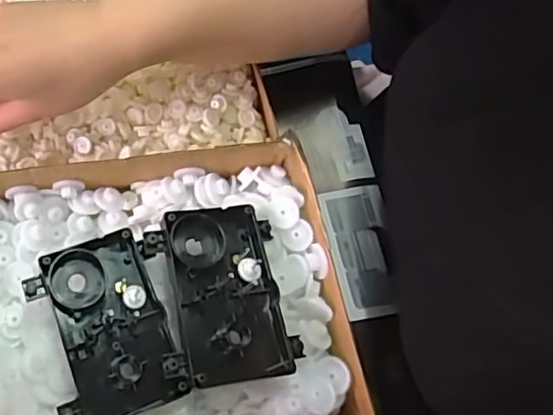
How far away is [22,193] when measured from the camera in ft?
1.16

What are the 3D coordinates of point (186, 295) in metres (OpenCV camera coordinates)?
(-0.057, 0.052, 0.355)

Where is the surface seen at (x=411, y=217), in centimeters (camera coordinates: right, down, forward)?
(7.6, 0.3, 37.1)

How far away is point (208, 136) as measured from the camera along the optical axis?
15.51 inches

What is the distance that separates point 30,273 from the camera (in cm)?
34.9

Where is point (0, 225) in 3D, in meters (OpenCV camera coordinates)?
(-0.185, 0.014, 0.356)

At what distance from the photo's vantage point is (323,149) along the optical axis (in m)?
0.44

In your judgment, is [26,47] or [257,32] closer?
[26,47]

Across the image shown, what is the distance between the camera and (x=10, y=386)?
0.33 metres

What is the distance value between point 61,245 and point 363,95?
34.6 centimetres

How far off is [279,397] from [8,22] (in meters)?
0.27

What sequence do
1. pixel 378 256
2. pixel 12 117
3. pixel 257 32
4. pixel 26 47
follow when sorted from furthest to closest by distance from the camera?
pixel 378 256, pixel 257 32, pixel 12 117, pixel 26 47

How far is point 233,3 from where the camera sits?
0.33 metres

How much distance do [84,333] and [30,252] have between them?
66 millimetres

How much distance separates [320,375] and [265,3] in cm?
22.5

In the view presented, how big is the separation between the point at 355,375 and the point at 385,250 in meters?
0.10

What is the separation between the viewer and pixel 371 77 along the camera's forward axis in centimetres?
58.1

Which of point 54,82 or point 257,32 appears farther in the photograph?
point 257,32

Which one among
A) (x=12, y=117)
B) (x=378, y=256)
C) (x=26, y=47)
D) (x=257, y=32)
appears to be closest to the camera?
(x=26, y=47)

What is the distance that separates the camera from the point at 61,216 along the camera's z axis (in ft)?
1.21

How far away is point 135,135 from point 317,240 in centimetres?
14.2

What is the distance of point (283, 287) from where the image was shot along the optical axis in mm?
374

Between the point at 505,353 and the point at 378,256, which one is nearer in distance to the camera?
the point at 505,353
